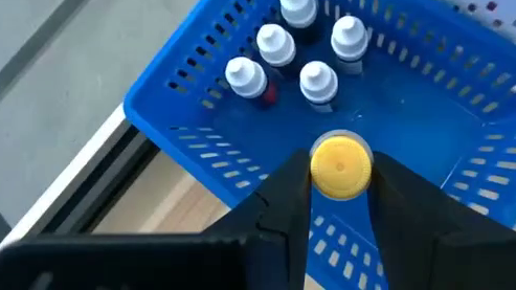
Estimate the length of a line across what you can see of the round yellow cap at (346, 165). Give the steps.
True size ≈ 1.6 cm
Edge pixels: (310, 165), (372, 165)
Apparent size = 372 − 310 = 62 px
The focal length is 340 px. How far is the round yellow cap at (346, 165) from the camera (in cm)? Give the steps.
Depth = focal length × true size ÷ apparent size = 340 × 1.6 ÷ 62 = 8.8 cm
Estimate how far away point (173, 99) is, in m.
0.16
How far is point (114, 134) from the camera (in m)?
0.19
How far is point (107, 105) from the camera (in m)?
1.16
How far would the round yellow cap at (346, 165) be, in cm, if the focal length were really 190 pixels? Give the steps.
Depth = focal length × true size ÷ apparent size = 190 × 1.6 ÷ 62 = 4.9 cm
